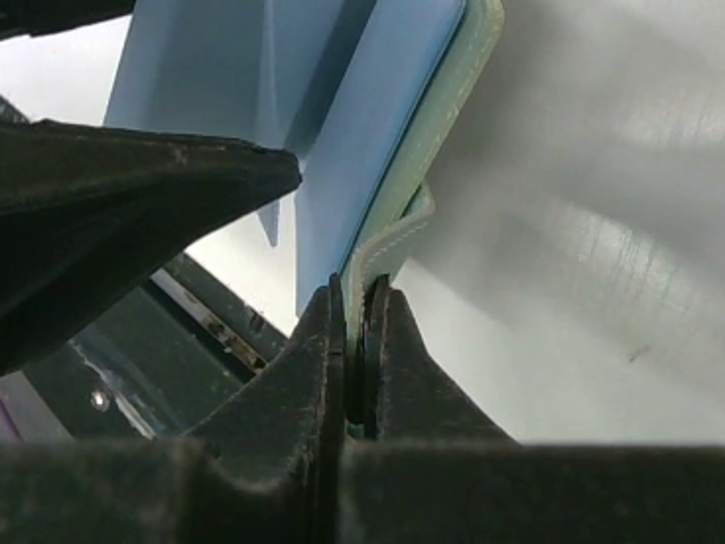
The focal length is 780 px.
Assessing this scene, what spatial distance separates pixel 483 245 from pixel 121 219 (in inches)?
3.79

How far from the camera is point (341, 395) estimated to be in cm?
9.5

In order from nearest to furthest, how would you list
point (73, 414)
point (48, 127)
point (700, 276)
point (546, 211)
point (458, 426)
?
point (458, 426)
point (48, 127)
point (700, 276)
point (546, 211)
point (73, 414)

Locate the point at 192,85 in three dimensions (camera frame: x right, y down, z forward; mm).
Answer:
(-41, -45, 187)

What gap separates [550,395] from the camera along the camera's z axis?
0.205 m

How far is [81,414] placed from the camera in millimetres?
431

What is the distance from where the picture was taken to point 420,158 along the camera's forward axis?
0.153 meters

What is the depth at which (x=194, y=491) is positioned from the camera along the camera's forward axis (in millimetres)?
40

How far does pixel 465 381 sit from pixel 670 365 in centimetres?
6.4

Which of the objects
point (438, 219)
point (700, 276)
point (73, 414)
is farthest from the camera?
point (73, 414)

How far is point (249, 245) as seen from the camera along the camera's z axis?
29.1 cm

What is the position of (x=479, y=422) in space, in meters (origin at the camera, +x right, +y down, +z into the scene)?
(0.013, 0.016, 0.085)

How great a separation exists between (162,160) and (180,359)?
20.7 centimetres

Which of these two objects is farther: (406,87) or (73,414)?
(73,414)

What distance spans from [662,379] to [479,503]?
16.1 centimetres

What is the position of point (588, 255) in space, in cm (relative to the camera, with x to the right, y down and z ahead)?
(5.5, -0.4, 18.7)

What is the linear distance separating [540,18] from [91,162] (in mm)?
109

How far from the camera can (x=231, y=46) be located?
0.599 ft

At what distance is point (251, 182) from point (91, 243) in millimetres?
36

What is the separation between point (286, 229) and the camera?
273 mm

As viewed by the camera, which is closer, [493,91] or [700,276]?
[700,276]

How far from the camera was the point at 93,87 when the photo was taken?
0.355 metres

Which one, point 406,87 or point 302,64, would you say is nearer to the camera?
point 406,87
